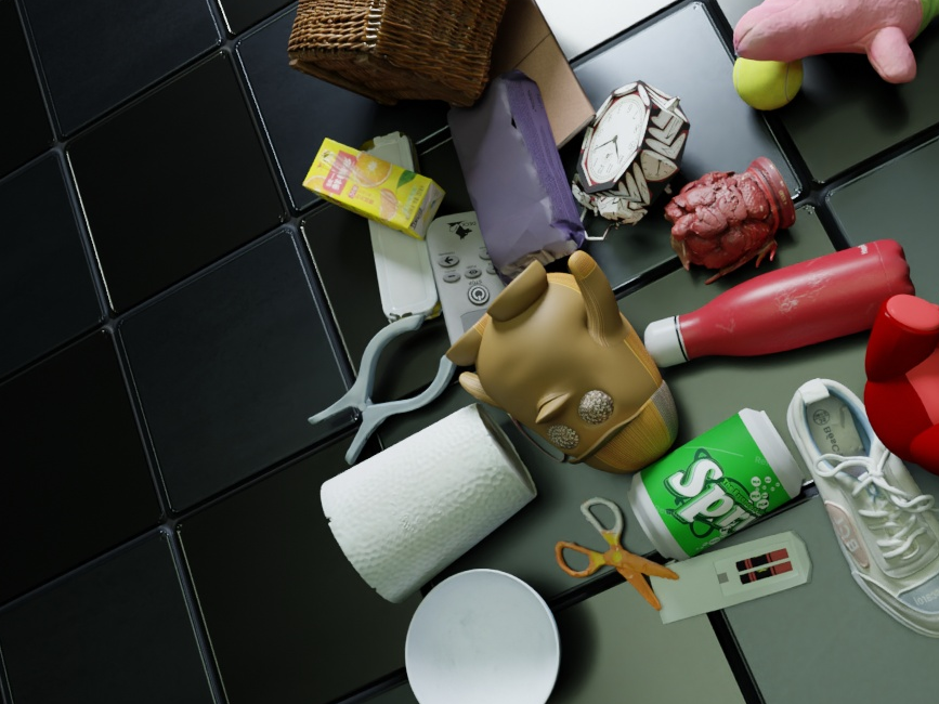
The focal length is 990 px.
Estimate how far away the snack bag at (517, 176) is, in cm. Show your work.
Edges: (490, 83), (549, 264)
Real size across the line of sight ~ 18.7 cm
Size in pixels = sqrt((549 - 490)**2 + (264 - 83)**2) = 190 px
Depth = focal length * real size / size in pixels = 990 * 18.7 / 190 = 97.4 cm
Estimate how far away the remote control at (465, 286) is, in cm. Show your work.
Edges: (445, 215), (470, 328)
Real size across the line of sight ~ 11.6 cm
Size in pixels = sqrt((470 - 445)**2 + (328 - 215)**2) = 116 px
Depth = focal length * real size / size in pixels = 990 * 11.6 / 116 = 99.0 cm
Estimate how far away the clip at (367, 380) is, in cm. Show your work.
Edges: (309, 421), (424, 316)
Real size across the line of sight ~ 15.7 cm
Size in pixels = sqrt((424 - 309)**2 + (421 - 316)**2) = 156 px
Depth = focal length * real size / size in pixels = 990 * 15.7 / 156 = 99.6 cm
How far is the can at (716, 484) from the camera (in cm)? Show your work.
Edges: (642, 529), (786, 445)
Real size across the line of sight ~ 14.7 cm
Size in pixels = sqrt((786 - 642)**2 + (529 - 445)**2) = 167 px
Depth = focal length * real size / size in pixels = 990 * 14.7 / 167 = 87.1 cm
